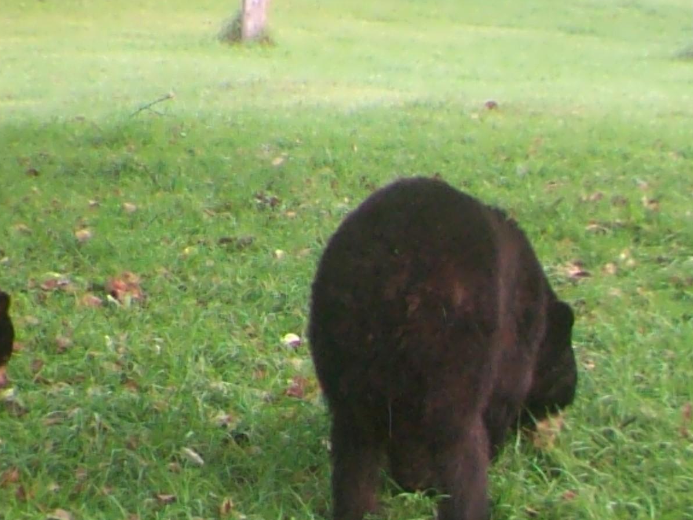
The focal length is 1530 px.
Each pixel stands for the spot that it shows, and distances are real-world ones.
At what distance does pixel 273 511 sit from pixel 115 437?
3.28 ft

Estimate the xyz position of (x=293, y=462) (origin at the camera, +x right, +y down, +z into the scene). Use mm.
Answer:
(-217, 818, 6134)

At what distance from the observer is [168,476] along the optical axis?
594 cm

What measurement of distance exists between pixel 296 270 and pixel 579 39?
679 inches

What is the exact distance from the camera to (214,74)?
18.7m

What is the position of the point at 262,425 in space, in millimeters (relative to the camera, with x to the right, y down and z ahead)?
(-367, 715, 6559)

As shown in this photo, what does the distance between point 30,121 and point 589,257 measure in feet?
21.2

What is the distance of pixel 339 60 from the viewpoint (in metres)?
21.1

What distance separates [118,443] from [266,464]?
65 cm

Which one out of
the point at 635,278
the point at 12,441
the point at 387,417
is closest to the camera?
the point at 387,417

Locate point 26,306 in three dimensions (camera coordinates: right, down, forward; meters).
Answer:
(-1.76, 0.26, 8.29)

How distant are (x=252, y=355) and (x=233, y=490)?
64.8 inches

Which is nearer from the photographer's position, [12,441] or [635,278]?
[12,441]

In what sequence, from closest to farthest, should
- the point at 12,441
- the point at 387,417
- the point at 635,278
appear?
1. the point at 387,417
2. the point at 12,441
3. the point at 635,278

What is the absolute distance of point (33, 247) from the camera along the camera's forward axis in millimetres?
9451

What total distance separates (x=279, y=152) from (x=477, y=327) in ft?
23.7

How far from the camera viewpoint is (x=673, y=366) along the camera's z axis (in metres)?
7.35

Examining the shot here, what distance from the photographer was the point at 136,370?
724 centimetres

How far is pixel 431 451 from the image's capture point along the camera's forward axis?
17.5 feet

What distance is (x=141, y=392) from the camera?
6.91m

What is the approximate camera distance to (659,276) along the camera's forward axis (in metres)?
9.08

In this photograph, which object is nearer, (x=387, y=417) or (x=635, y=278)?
(x=387, y=417)
